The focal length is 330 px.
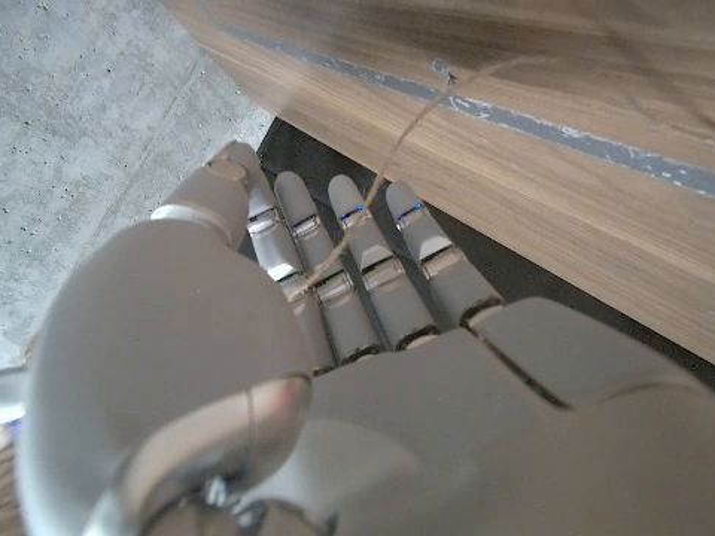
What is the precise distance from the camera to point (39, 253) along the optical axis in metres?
0.635

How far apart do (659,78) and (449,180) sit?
25.5 centimetres

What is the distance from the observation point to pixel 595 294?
416mm

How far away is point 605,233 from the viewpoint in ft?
0.964

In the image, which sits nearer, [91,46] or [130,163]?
[91,46]

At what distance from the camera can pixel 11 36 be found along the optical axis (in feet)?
1.578

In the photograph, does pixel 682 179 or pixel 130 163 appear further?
pixel 130 163

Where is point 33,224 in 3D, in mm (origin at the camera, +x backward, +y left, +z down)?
(-606, 656, -82)

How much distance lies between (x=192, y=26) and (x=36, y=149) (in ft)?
1.178

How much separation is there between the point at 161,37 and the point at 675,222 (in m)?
0.807

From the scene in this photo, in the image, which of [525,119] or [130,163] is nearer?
[525,119]

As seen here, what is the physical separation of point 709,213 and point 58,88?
0.850 meters

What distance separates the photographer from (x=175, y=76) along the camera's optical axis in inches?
26.44

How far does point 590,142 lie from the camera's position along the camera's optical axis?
21.8 centimetres

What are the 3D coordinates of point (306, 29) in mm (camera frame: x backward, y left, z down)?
(-326, 52, -214)

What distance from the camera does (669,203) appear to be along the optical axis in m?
0.220

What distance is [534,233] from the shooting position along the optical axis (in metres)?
0.383

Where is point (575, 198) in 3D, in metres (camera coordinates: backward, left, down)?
(-0.280, -0.168, -0.049)

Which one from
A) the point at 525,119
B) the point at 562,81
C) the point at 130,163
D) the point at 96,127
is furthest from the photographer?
the point at 130,163

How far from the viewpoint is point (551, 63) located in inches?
7.40

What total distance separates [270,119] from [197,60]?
0.212 meters

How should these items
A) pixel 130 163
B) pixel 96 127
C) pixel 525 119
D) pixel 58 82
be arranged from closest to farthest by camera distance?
pixel 525 119, pixel 58 82, pixel 96 127, pixel 130 163

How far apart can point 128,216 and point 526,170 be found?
809mm
